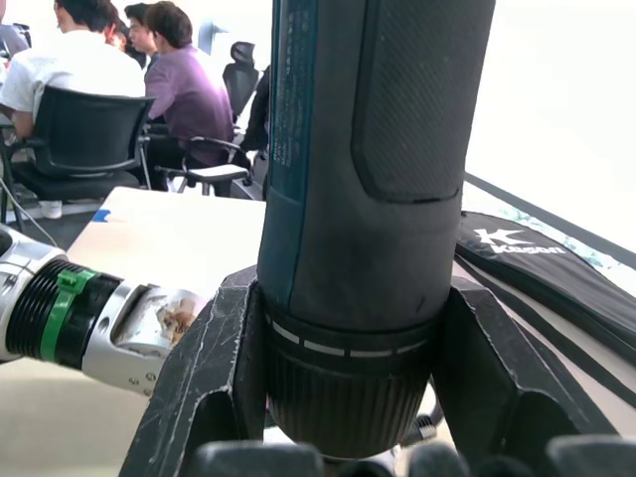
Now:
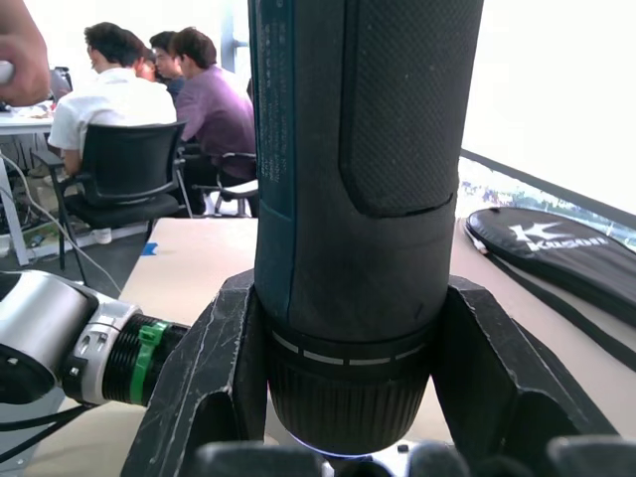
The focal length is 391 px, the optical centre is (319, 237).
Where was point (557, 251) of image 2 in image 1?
[519, 256]
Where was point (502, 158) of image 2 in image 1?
[470, 167]
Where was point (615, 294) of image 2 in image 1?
[571, 299]
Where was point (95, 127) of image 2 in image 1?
[53, 90]
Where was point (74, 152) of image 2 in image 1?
[26, 114]
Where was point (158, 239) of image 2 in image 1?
[112, 207]
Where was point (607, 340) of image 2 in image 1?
[562, 341]
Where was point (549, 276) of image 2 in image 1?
[510, 279]
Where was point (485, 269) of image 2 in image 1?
hidden
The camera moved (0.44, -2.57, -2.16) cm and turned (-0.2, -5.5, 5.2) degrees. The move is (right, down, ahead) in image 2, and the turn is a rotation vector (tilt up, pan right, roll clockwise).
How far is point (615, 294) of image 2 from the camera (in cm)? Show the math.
Same point in image 1: (571, 299)
Lens distortion: small
With the camera's turn undone = (571, 299) rotated by (0.2, 5.5, -5.2) degrees = (633, 275)
Shift in y = 275 - 294 = -19 px
Pixels from centre = 275 - 237 = 38 px
Depth = (focal length × move down - pixels from centre × move ahead) / shift = (391 × (-2.57) - 38 × (-2.16)) / (-19) = (-1004.87 - (-82.08)) / (-19) = -922.79 / (-19) = 48.6 cm
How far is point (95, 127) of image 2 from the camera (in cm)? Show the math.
Same point in image 1: (53, 90)
Lens distortion: small
With the camera's turn undone = (53, 90) rotated by (0.2, 5.5, -5.2) degrees = (93, 119)
Shift in y = 119 - 127 = -8 px, too small to triangulate
Depth ≈ 141.4 cm
